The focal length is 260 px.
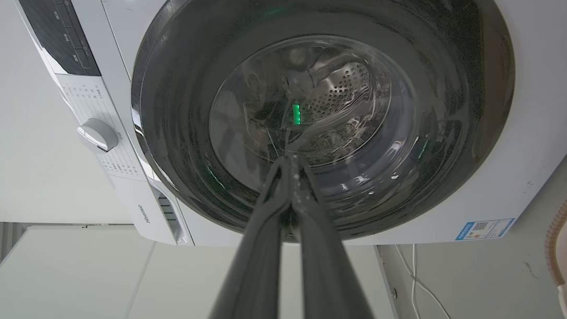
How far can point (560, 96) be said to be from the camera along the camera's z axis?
0.359 meters

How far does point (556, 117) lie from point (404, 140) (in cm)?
25.0

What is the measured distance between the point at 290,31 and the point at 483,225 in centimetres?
58.9

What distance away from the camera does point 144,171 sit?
45.3 centimetres

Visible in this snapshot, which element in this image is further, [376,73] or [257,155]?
[257,155]

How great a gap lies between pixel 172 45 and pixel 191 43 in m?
0.021

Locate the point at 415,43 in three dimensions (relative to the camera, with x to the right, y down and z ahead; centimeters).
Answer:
(14.7, -13.0, 27.9)

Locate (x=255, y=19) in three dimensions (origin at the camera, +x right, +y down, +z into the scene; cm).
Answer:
(-2.9, -14.3, 25.6)

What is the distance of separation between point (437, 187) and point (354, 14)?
0.308m

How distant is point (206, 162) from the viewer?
0.405 m

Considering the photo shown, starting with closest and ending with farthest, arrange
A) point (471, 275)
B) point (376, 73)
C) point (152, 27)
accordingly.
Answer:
1. point (152, 27)
2. point (376, 73)
3. point (471, 275)

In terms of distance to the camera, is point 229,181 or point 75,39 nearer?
point 75,39

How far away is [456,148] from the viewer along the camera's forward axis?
36.5 centimetres

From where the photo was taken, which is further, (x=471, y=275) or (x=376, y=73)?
(x=471, y=275)

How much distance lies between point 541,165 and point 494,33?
1.127ft

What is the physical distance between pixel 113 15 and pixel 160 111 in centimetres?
12.5

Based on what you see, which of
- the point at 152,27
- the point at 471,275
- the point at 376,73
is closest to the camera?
the point at 152,27

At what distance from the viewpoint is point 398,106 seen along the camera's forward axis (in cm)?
36.9

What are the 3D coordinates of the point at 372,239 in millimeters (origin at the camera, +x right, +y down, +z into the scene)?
(196, 176, 569)

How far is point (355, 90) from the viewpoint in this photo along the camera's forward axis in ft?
1.268

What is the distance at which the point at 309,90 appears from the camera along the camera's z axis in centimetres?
39.0

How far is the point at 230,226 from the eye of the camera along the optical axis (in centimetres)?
49.3

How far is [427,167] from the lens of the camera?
397 millimetres
